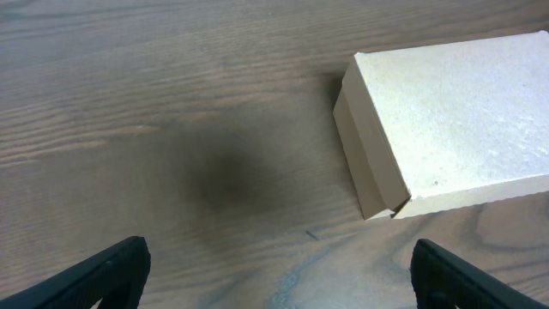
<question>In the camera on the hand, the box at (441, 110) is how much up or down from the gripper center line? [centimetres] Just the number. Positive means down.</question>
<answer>-0.6</answer>
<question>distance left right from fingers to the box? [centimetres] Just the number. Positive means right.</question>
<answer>13.5</answer>
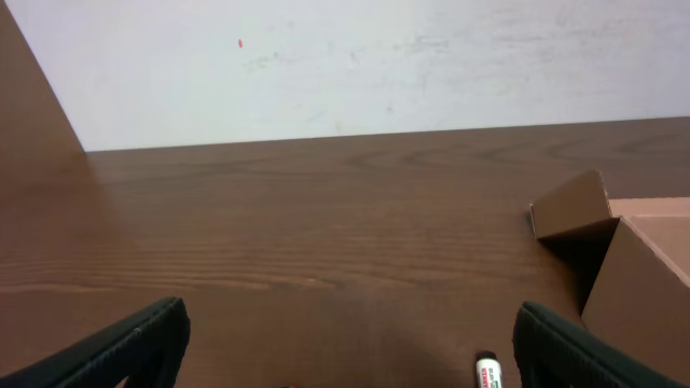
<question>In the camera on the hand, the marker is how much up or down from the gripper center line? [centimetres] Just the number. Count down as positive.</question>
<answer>13.7</answer>
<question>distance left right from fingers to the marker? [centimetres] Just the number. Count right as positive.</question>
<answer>9.7</answer>
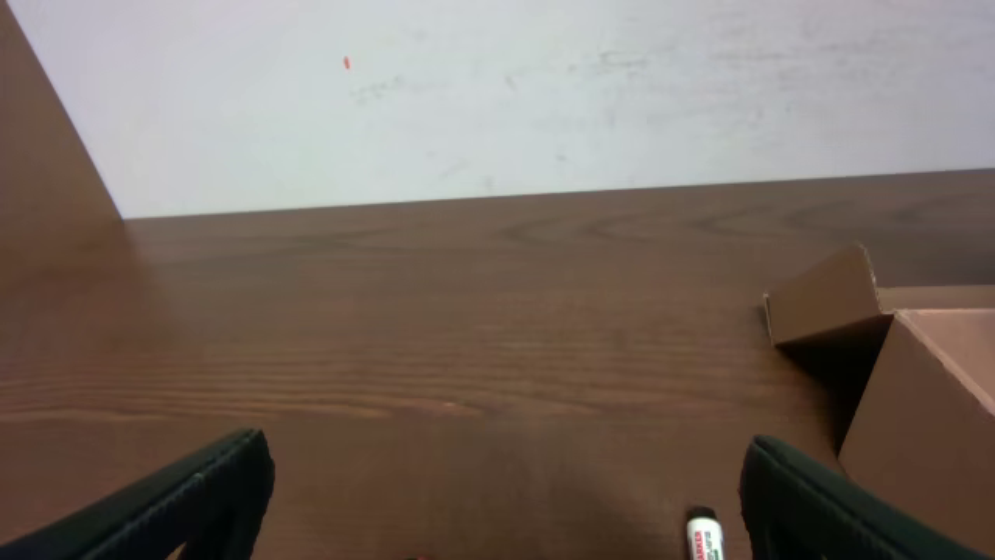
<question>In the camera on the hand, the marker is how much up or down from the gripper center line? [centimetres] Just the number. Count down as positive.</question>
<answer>13.7</answer>
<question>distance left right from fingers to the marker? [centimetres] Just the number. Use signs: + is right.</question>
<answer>9.7</answer>
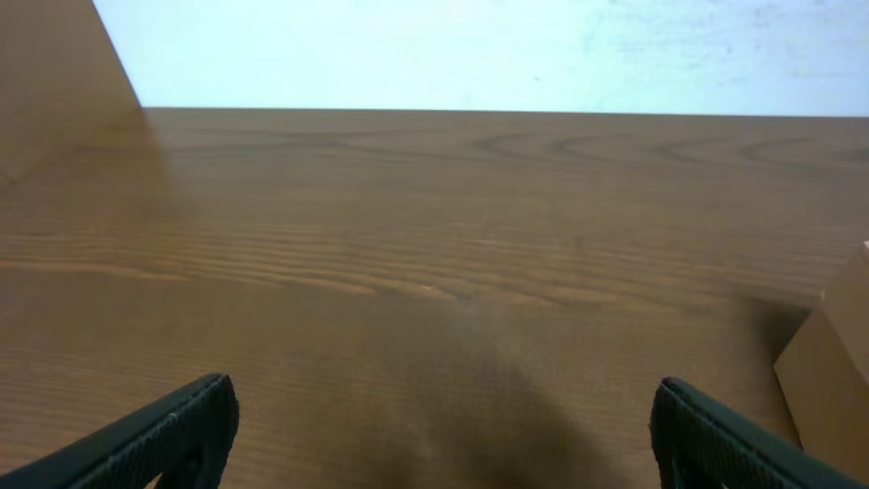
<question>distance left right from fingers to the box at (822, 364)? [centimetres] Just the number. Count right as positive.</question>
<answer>19.9</answer>
